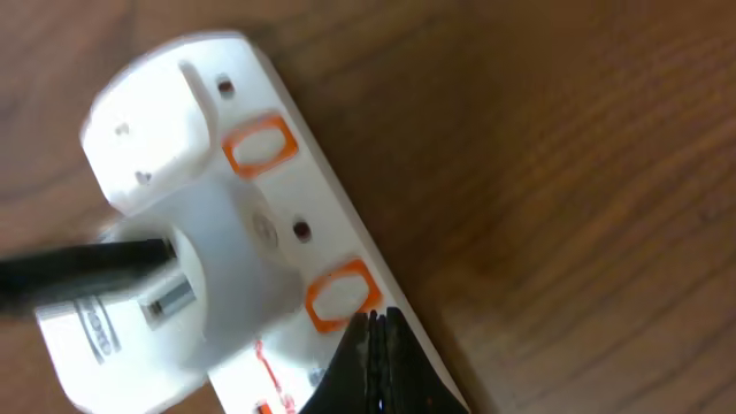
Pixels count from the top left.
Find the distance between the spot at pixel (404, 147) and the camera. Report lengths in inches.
5.2 inches
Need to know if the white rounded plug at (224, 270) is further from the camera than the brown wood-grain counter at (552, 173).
nope
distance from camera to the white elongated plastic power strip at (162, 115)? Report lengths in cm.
12.0 centimetres
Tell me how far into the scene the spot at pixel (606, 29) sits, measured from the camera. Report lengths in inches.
4.7 inches
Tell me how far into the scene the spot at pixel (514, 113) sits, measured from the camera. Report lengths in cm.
12.4 centimetres
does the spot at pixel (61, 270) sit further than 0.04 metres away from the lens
yep
